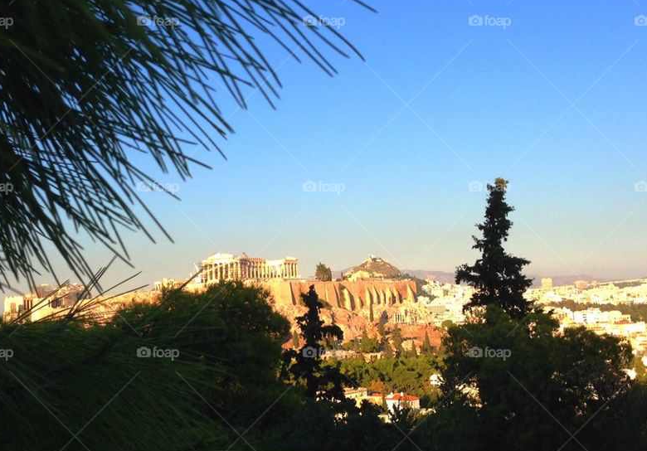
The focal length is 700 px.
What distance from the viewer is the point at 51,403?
127 centimetres

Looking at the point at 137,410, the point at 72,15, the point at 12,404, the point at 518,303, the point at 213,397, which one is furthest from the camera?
the point at 518,303

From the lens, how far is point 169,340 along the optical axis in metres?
1.60

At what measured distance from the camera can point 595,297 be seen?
73071 millimetres

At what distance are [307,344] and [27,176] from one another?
61.1ft

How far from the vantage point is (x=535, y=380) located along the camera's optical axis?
50.2 ft

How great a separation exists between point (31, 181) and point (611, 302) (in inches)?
2892

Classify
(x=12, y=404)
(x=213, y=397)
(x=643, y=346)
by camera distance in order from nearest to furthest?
(x=12, y=404) → (x=213, y=397) → (x=643, y=346)

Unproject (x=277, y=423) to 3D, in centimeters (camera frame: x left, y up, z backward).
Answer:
(96, -412, -1455)

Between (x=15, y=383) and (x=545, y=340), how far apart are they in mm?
17188

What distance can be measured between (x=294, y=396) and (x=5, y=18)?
15.1 meters

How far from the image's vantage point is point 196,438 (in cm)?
163

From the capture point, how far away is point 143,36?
672 mm

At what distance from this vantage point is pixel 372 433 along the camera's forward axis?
34.2 ft

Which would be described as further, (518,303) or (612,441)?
(518,303)

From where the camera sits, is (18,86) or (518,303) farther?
(518,303)

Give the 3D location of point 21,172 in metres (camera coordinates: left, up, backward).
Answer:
(0.44, 0.08, -1.00)

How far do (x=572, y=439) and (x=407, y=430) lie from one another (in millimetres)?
5090

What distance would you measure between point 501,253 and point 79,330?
19745 millimetres

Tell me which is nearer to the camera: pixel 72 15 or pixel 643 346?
pixel 72 15

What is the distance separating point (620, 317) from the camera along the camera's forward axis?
169 feet

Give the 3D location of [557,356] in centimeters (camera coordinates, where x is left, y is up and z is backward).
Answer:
(-525, -294, -1586)

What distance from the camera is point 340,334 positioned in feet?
61.0
